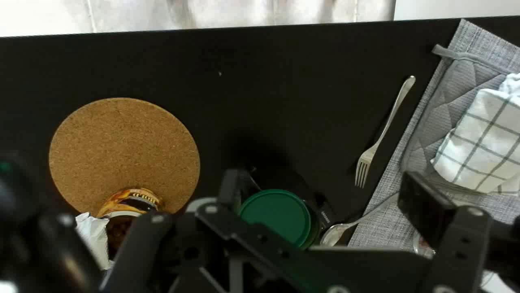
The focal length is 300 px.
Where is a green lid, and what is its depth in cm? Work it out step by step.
Location: (275, 208)
Edge pixels: (249, 197), (310, 227)
Span in pixels = √((310 − 249)² + (227 − 197)²) = 68 px
Physical span ≈ 8.2 cm
Depth = focal length × physical span / span in pixels = 300 × 8.2 / 68 = 36.2 cm
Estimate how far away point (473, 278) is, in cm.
7.3
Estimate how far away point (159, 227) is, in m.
0.102
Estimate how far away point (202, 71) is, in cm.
37.5
